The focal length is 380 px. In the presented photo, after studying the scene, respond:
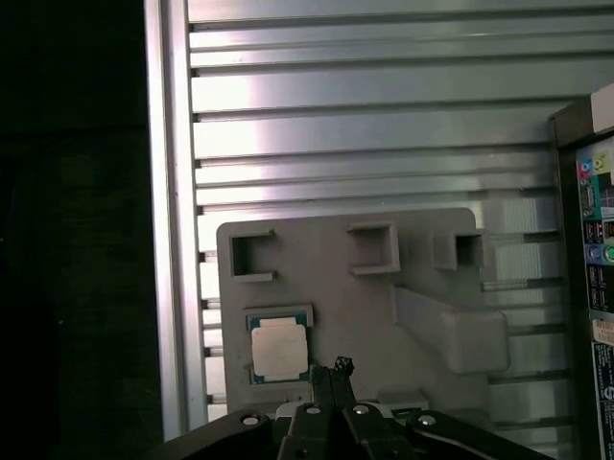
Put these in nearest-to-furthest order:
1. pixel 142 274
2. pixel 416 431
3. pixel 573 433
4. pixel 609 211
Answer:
pixel 416 431, pixel 609 211, pixel 573 433, pixel 142 274

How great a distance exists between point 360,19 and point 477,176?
171mm

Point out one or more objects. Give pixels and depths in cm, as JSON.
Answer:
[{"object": "cpu", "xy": [279, 348], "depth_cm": 29.8}]

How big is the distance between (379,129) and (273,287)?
0.530 feet

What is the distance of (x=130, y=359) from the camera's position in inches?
44.77

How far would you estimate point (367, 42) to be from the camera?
1.079 ft

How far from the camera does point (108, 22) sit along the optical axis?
1.162 meters

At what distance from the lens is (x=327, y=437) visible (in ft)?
0.320

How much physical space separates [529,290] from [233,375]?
261mm

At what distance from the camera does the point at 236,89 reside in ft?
1.069

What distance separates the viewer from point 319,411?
114mm

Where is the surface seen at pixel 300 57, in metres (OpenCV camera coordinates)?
(-0.004, -0.154, 0.328)

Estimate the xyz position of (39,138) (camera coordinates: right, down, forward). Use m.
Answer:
(-0.819, -0.298, 1.157)

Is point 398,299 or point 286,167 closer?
point 398,299

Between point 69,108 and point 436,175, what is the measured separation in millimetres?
1228

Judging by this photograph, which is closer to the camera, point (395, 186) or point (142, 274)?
point (395, 186)

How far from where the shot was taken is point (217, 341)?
31.9 centimetres

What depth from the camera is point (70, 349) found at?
1.139 meters
